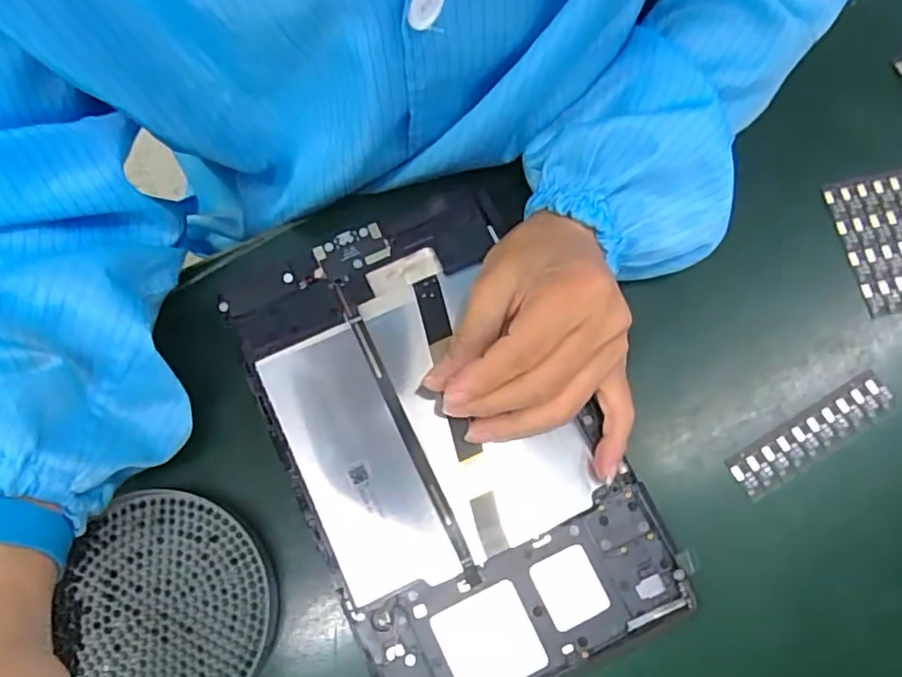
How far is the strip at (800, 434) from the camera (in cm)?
33.6
